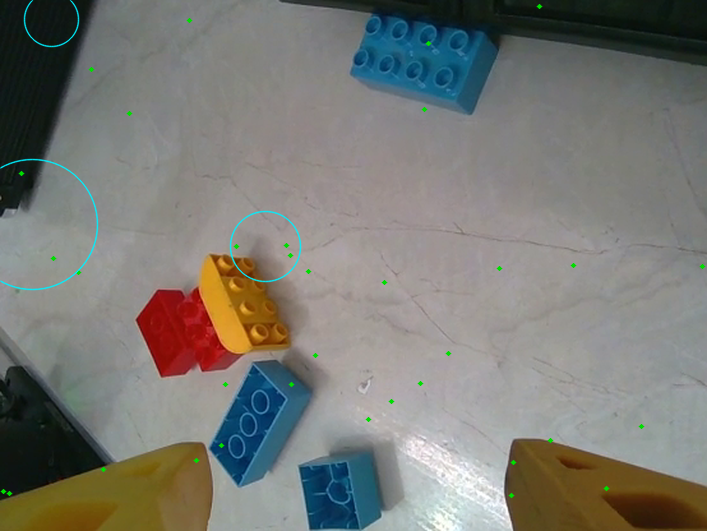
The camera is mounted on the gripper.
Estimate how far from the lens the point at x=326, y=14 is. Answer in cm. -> The point at x=326, y=14 sits about 29.3 centimeters away.
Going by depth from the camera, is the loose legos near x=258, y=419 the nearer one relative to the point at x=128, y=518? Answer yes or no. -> No
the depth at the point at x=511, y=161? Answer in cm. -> Estimated at 22.5 centimeters.
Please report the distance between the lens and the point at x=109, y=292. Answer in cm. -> Depth: 39.9 centimeters.
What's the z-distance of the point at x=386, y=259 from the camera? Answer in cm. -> Somewhere near 25.8 centimeters.
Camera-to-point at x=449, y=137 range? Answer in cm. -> Close to 24.3 centimeters.
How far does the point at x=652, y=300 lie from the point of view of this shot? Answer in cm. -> Maybe 19.0 centimeters.
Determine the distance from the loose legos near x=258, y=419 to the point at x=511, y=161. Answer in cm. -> They're about 18.4 centimeters apart.
